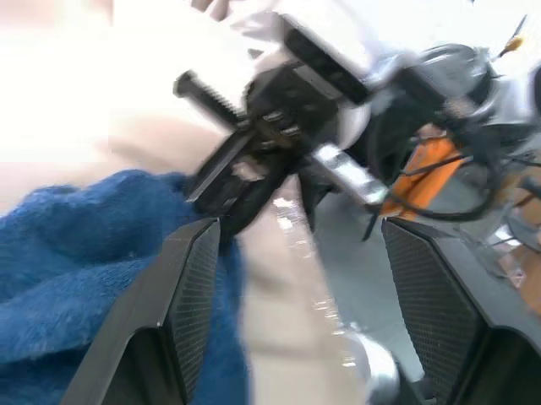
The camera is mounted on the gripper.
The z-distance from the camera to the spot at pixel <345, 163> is 15.0 centimeters.
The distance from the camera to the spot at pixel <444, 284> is 6.8 centimeters.
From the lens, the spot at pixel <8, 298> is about 10.1 centimeters away.
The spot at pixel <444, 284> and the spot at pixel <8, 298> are 12.2 centimeters apart.
